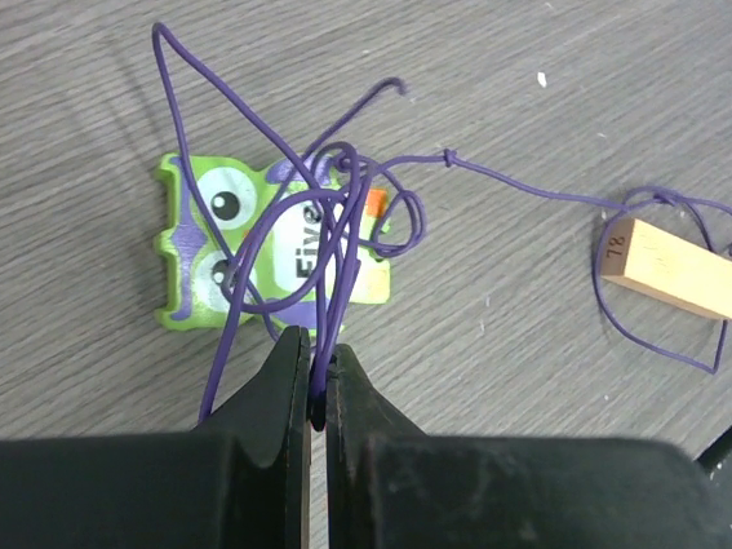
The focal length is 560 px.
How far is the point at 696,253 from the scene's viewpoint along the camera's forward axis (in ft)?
0.805

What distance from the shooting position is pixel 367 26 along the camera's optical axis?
0.193m

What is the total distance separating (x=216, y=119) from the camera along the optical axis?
0.558ft

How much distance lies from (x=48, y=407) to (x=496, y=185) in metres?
0.170

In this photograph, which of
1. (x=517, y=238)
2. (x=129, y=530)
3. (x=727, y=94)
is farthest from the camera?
(x=727, y=94)

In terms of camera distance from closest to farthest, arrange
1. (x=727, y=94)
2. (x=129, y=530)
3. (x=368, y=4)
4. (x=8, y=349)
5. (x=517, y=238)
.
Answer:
(x=129, y=530) < (x=8, y=349) < (x=368, y=4) < (x=517, y=238) < (x=727, y=94)

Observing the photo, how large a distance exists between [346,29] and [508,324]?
4.85 inches

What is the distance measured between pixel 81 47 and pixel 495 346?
0.171m

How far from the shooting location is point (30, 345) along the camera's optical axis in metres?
0.147

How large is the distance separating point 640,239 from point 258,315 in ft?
0.517

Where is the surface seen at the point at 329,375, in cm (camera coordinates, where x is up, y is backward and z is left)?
(-2.2, -11.9, 0.8)

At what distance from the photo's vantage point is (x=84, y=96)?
15.4 centimetres

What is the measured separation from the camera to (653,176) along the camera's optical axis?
0.255 metres

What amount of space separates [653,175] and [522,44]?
0.286ft

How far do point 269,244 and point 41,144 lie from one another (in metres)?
0.068

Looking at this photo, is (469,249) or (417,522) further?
(469,249)

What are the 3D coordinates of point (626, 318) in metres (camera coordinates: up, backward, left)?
(-0.019, -0.248, -0.113)

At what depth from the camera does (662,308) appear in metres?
0.257

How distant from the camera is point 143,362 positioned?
160 millimetres

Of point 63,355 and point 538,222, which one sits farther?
point 538,222

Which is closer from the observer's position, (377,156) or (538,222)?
(377,156)

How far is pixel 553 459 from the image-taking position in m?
0.034

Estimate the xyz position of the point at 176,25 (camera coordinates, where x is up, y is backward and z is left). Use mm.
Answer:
(75, -165, 57)
